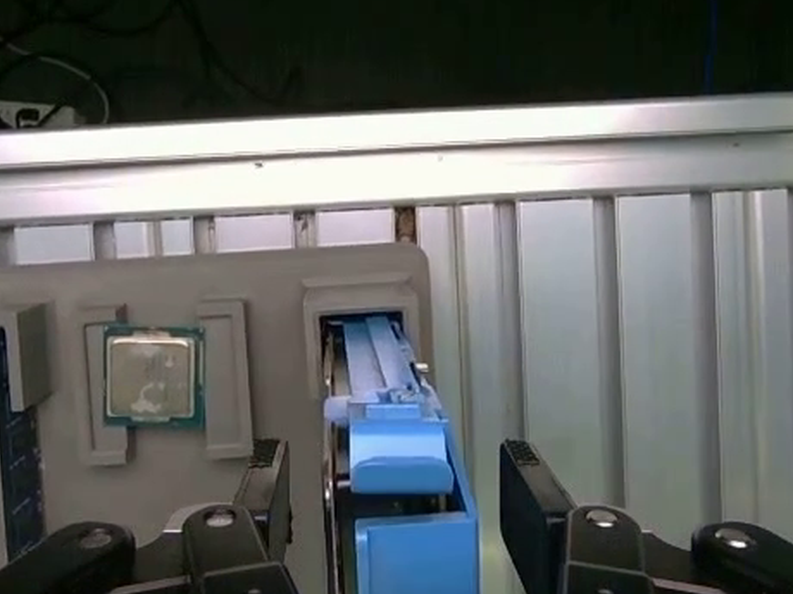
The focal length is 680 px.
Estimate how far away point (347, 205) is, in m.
0.271
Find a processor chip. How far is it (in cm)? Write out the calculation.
Location: (154, 364)
Edge pixels: (153, 329), (153, 424)
Size in pixels = 424 − 329 = 95 px
True size ≈ 3.6 cm
Depth = focal length × true size ÷ size in pixels = 680 × 3.6 ÷ 95 = 25.8 cm
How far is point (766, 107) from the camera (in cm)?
27.1
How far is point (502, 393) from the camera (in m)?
0.274
